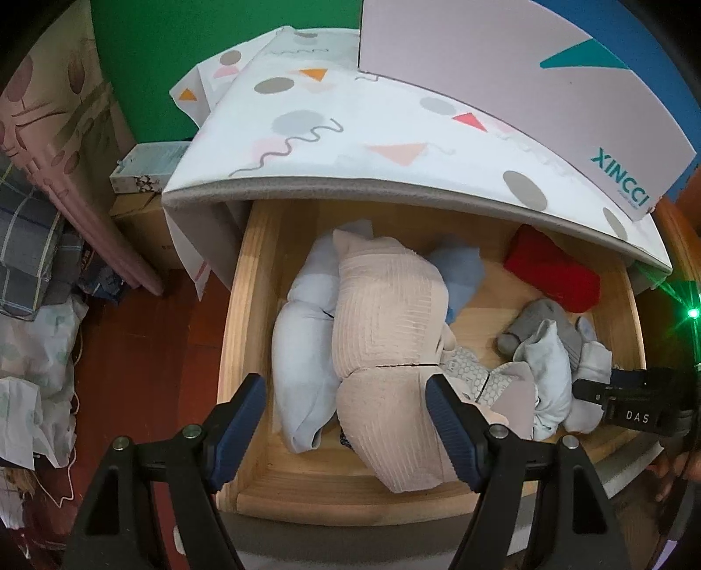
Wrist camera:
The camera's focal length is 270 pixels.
Which object lies further away from the lens, point (x=128, y=210) or the drawer at (x=251, y=308)?
Answer:
Point (x=128, y=210).
depth from camera for point (x=510, y=128)
Answer in centimetres.
Answer:
14.8 cm.
Estimate the distance between the camera and point (x=440, y=422). Answer in centimetres.
Answer:
9.2 cm.
Which is nearer to the camera, would you say: point (x=399, y=453) or point (x=280, y=349)?
Answer:
Point (x=399, y=453).
Estimate the distance between the camera and point (x=224, y=184). Answer in centimetres.
Answer:
11.5 cm.
Estimate the distance between the camera and point (x=336, y=439). Answer in centimetres.
Answer:
19.8 cm.
